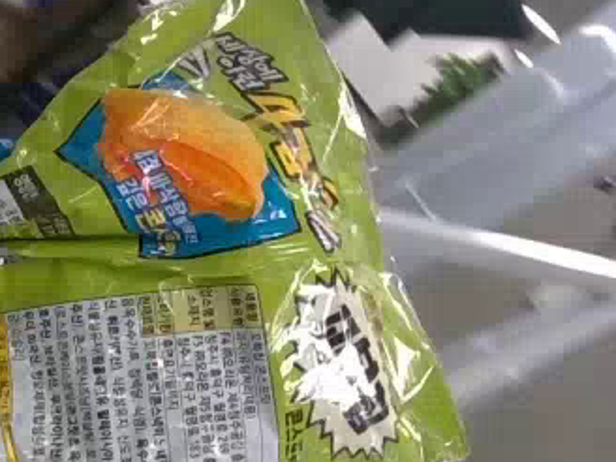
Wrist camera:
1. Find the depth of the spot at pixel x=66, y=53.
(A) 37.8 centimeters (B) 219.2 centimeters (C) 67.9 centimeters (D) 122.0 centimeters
(D) 122.0 centimeters
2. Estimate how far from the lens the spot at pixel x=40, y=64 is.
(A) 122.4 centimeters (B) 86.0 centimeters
(A) 122.4 centimeters
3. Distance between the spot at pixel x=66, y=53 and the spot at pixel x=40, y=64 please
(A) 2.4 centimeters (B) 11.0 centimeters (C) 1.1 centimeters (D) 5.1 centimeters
(D) 5.1 centimeters
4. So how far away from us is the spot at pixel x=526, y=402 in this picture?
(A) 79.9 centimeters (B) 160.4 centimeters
(B) 160.4 centimeters
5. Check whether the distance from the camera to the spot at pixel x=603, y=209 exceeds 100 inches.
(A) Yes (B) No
(B) No
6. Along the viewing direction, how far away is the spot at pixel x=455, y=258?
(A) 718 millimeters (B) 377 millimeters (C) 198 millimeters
(B) 377 millimeters
